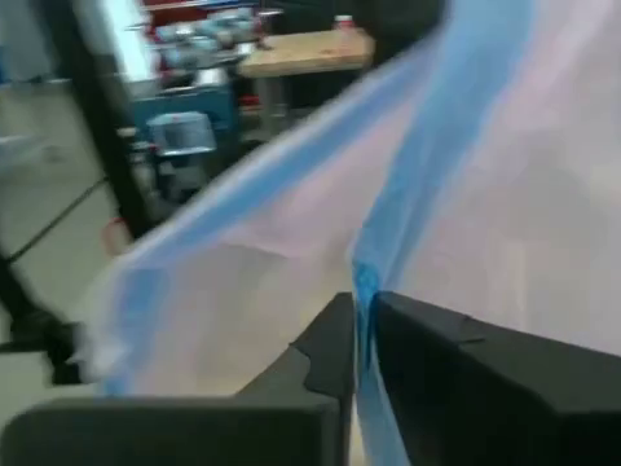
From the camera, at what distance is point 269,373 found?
0.066 metres

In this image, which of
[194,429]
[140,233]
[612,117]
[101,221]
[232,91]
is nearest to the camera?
[194,429]

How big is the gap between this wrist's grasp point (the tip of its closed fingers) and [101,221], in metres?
3.184

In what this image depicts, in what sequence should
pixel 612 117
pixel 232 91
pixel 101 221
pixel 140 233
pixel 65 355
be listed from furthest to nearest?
1. pixel 101 221
2. pixel 232 91
3. pixel 65 355
4. pixel 140 233
5. pixel 612 117

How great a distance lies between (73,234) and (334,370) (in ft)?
10.440

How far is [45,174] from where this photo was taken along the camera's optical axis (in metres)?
3.821

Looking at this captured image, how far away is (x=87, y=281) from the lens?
2.340 meters

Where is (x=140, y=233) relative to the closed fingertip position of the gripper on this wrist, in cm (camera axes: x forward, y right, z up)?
(50.0, -25.8, 1.8)

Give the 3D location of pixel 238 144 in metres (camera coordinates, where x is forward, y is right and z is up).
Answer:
(2.446, -0.415, 0.514)

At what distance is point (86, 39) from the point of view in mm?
469

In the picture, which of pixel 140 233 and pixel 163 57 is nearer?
pixel 140 233

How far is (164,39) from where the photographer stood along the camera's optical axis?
2.355 metres

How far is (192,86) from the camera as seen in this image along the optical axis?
2.298m

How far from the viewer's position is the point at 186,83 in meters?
2.364

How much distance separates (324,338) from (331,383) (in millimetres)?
16

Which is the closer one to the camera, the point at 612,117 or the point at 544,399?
the point at 544,399

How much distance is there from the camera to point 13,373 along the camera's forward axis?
6.137 ft

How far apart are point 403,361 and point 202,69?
100.41 inches

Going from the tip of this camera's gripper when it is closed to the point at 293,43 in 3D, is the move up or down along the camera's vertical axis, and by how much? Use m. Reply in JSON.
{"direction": "up", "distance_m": 1.213}

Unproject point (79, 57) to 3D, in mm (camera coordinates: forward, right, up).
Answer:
(473, -258, 196)

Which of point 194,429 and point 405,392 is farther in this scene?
point 405,392

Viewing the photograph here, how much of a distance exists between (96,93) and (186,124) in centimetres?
193.1

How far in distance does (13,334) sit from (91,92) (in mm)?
475

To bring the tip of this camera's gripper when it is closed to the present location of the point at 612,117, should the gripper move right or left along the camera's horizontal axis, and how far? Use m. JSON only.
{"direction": "right", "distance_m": 0.122}

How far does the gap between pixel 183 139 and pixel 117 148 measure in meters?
1.945

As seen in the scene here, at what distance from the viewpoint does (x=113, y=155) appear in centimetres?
54.2

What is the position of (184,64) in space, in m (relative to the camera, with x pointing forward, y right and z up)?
(2.346, -0.701, 0.940)
